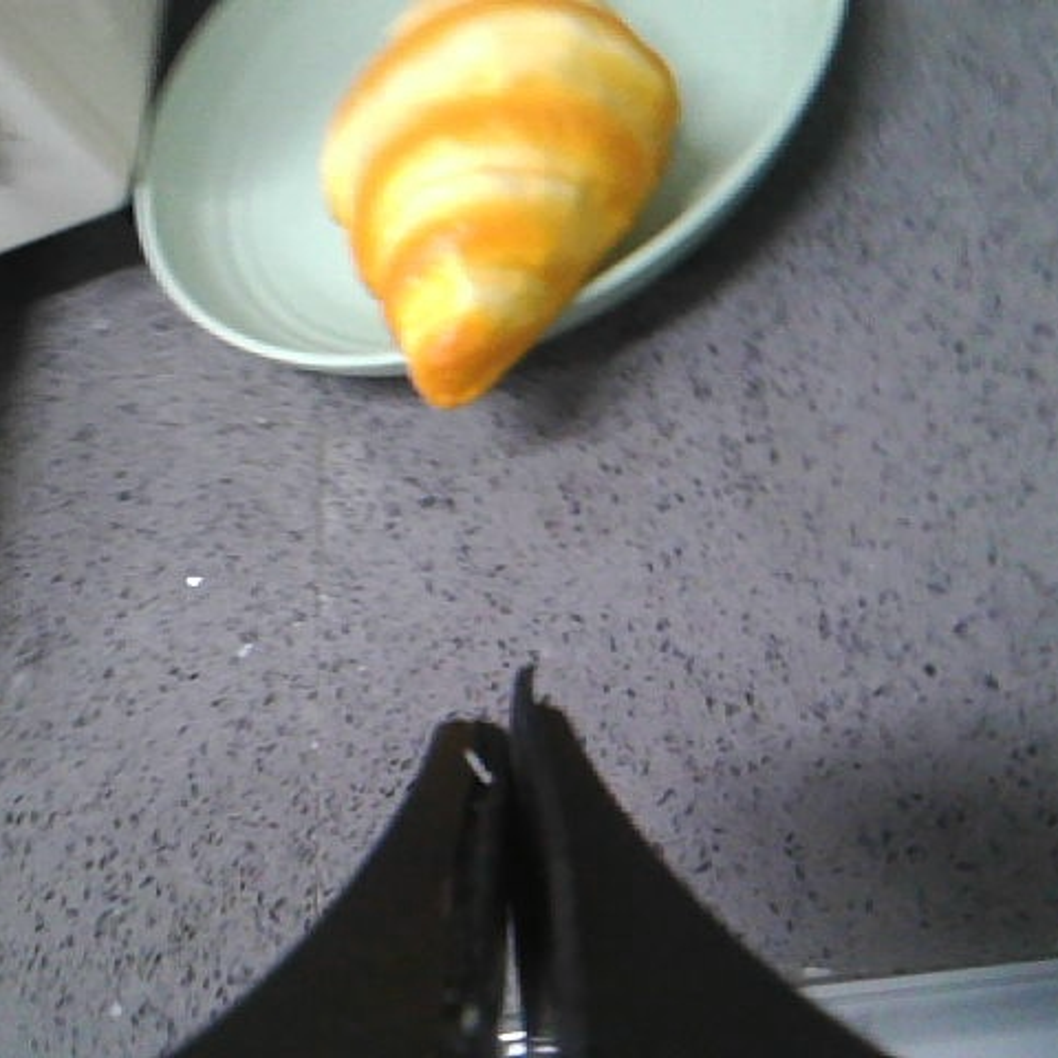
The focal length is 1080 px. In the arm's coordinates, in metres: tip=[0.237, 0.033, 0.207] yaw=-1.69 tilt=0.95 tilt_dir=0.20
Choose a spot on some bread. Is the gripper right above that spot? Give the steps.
Bread: at (497, 177)
Going straight down, the gripper lands at: (729, 930)
Gap right in the image ≈ -0.015 m
Gap up in the image ≈ 0.133 m
Image right, in the arm's axes = (cos(yaw), sin(yaw)) = (cos(-1.69), sin(-1.69)) = (-0.119, -0.993)
Image up, in the arm's axes = (-sin(yaw), cos(yaw)) = (0.993, -0.119)
Move = gap right × image right + gap up × image up = -0.015 × (-0.119, -0.993) + 0.133 × (0.993, -0.119) = (0.134, -0.001) m
New position = tip + move = (0.237, 0.033) + (0.134, -0.001) = (0.371, 0.032) m
Distance to move = √(0.134² + (-0.001)²) = 0.134 m
Lined up (within 0.02 m)? 0.134 ≥ 0.02, so no
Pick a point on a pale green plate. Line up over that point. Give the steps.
Pale green plate: at (236, 210)
Going straight down, the gripper lands at: (729, 930)
Gap right in the image ≈ -0.115 m
Gap up in the image ≈ 0.204 m
Image right, in the arm's axes = (cos(yaw), sin(yaw)) = (cos(-1.69), sin(-1.69)) = (-0.119, -0.993)
Image up, in the arm's axes = (-sin(yaw), cos(yaw)) = (0.993, -0.119)
Move = gap right × image right + gap up × image up = -0.115 × (-0.119, -0.993) + 0.204 × (0.993, -0.119) = (0.216, 0.090) m
New position = tip + move = (0.237, 0.033) + (0.216, 0.090) = (0.453, 0.123) m
Distance to move = √(0.216² + 0.090²) = 0.234 m
Lined up before the move (within 0.02 m)? 0.234 ≥ 0.02, so no
